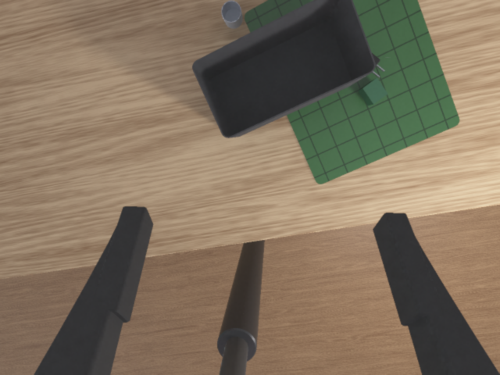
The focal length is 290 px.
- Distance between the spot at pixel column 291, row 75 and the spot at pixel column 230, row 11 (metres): 0.162
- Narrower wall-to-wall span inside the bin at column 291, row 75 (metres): 0.122
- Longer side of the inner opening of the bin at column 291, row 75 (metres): 0.245
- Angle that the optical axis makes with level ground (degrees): 78
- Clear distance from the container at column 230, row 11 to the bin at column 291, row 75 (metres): 0.059
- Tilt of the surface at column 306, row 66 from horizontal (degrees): 0
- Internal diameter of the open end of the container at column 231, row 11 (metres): 0.033
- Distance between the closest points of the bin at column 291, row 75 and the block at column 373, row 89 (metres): 0.018
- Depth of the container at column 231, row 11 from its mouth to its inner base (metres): 0.029
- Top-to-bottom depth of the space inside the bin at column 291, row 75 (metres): 0.126
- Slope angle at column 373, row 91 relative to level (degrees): 0
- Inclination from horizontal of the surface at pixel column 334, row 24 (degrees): 89
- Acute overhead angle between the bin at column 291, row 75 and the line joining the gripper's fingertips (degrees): 26
